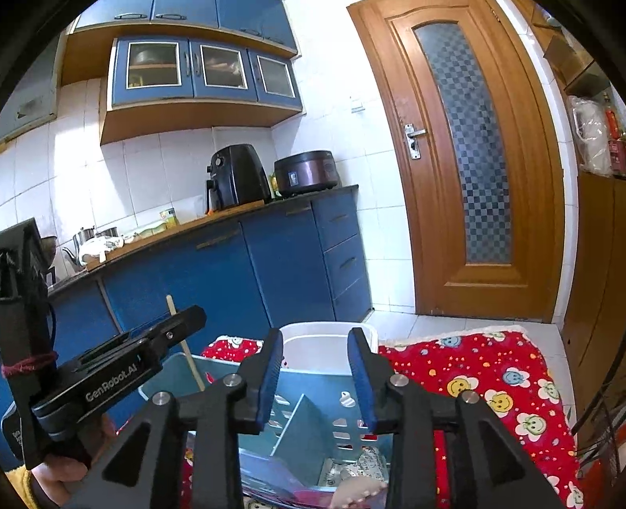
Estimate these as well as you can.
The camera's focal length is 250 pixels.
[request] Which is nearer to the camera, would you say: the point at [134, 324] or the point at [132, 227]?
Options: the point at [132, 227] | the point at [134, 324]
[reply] the point at [134, 324]
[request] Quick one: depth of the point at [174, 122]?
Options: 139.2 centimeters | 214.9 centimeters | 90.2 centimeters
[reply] 90.2 centimeters
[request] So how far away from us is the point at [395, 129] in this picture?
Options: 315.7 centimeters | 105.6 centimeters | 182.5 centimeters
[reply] 105.6 centimeters
